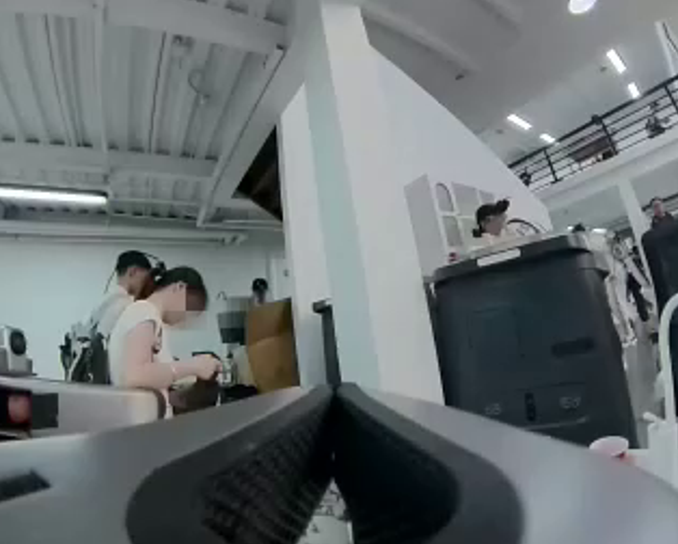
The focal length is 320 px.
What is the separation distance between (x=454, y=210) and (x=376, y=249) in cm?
172.8

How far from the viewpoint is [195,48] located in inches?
67.05

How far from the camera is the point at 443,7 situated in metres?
4.25

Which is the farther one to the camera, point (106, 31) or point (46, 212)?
point (46, 212)

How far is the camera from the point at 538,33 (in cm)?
453.2

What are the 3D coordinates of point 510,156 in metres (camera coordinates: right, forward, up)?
(3.860, 6.473, 2.509)

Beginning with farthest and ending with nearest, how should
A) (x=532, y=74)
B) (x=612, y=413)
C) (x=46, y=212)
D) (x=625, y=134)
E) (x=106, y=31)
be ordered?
1. (x=532, y=74)
2. (x=625, y=134)
3. (x=46, y=212)
4. (x=106, y=31)
5. (x=612, y=413)

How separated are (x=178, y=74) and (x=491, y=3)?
5381 mm

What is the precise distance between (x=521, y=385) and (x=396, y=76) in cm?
318.3

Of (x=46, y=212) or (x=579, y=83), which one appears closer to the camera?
(x=46, y=212)

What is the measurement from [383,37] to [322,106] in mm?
5046

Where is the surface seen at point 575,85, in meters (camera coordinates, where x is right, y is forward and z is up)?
(4.509, 4.709, 3.401)

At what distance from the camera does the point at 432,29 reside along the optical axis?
4.70 meters

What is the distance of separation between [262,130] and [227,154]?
467 mm

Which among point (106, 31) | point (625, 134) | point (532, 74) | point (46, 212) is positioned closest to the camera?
point (106, 31)

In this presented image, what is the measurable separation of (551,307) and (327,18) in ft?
4.66

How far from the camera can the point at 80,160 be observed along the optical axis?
2419 mm

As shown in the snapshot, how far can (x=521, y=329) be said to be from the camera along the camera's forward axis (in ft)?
3.00

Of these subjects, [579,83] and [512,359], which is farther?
[579,83]

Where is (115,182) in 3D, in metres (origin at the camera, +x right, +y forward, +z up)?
(-2.537, 3.177, 0.949)

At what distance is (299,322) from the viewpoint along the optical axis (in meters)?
1.83

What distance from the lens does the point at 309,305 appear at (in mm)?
1861

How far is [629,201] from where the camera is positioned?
13.677 feet
